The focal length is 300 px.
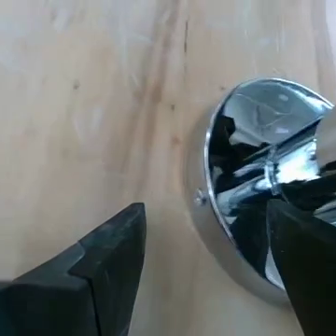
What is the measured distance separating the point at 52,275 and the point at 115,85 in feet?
0.278

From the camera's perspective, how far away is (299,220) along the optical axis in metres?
0.083

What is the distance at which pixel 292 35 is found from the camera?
0.182 metres

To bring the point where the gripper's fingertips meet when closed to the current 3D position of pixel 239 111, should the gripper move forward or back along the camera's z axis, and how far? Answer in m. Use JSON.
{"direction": "forward", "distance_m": 0.025}

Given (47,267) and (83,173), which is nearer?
(47,267)

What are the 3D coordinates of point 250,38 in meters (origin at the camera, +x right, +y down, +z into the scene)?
(0.046, -0.072, 0.166)

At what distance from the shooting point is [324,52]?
18.9 centimetres

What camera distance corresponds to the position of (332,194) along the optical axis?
0.324 feet

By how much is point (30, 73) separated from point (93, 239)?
0.072 meters

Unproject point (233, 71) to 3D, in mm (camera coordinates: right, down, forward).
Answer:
(33, -49, 152)

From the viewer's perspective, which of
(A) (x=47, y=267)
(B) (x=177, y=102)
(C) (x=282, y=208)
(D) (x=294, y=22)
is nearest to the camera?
(A) (x=47, y=267)

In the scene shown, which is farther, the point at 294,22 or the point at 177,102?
the point at 294,22

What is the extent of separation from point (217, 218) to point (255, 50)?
0.332ft

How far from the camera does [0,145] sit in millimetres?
101

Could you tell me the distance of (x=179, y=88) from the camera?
136mm

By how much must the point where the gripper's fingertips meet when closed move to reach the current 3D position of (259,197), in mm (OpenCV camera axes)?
(21, -8, 6)

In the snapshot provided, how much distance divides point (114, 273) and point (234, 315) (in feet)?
0.197

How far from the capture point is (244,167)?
12.2 centimetres

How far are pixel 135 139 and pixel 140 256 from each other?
46 millimetres

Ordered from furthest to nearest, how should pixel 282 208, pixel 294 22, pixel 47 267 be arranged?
pixel 294 22 → pixel 282 208 → pixel 47 267

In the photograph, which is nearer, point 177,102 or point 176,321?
point 176,321

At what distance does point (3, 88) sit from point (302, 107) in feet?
0.427

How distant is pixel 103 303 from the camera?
0.066 metres

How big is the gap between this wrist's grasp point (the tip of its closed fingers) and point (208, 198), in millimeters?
11

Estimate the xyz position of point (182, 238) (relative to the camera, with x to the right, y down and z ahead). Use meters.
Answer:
(0.006, 0.026, 0.113)

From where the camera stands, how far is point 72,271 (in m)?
0.062

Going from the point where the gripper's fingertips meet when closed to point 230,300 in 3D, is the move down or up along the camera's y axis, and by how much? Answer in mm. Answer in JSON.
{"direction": "down", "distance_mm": 30}
